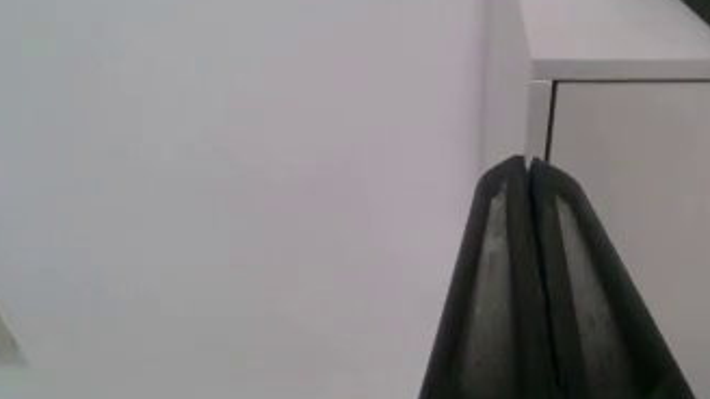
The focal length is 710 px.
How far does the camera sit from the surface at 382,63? About 54.2 cm
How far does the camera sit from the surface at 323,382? About 80.0 cm
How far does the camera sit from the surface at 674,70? About 24.5 cm
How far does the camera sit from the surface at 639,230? About 29.4 cm
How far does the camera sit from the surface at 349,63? About 54.6 cm
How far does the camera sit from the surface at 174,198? About 64.5 cm
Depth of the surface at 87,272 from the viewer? About 71.0 cm
